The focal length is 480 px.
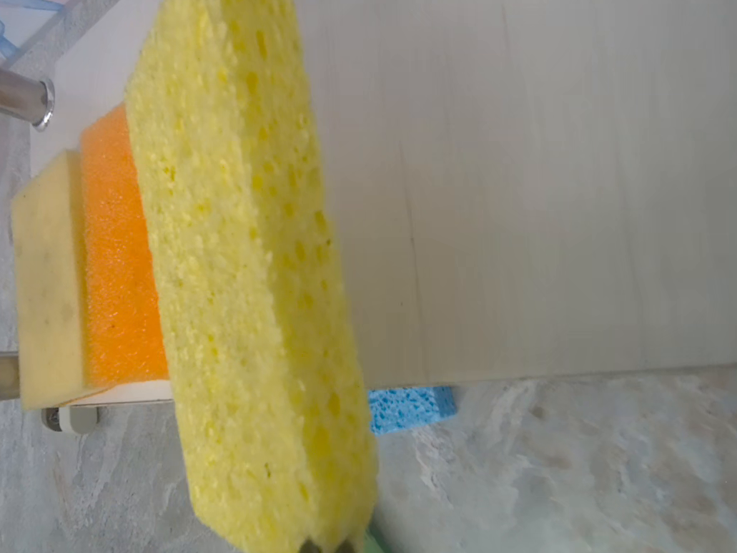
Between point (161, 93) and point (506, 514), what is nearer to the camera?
point (161, 93)

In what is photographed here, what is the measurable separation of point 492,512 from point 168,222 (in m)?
0.16

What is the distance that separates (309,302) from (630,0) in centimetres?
10.4

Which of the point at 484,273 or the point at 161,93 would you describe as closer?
the point at 161,93

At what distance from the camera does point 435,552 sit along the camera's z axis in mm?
204

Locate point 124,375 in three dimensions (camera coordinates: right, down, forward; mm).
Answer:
(-103, 39, 193)

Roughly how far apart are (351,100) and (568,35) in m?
0.07

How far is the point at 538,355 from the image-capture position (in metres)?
0.13

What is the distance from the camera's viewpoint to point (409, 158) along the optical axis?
15.1cm

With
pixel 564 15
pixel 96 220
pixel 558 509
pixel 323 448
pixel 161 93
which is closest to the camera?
pixel 323 448

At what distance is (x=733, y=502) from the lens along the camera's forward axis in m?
0.16

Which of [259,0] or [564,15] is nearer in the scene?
[259,0]

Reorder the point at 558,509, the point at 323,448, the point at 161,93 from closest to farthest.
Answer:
the point at 323,448 < the point at 161,93 < the point at 558,509

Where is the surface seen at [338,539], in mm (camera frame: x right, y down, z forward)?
(-6, 45, 85)

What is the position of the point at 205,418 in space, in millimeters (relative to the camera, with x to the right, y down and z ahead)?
(-39, 32, 111)

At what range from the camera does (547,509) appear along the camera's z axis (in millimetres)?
183

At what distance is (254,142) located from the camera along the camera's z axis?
8.6 cm

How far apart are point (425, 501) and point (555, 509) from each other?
2.08 inches

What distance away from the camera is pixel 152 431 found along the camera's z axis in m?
0.32

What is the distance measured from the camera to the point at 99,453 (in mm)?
352

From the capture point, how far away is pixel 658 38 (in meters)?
0.12

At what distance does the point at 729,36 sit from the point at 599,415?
0.12 m

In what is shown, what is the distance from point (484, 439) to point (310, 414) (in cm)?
13.2
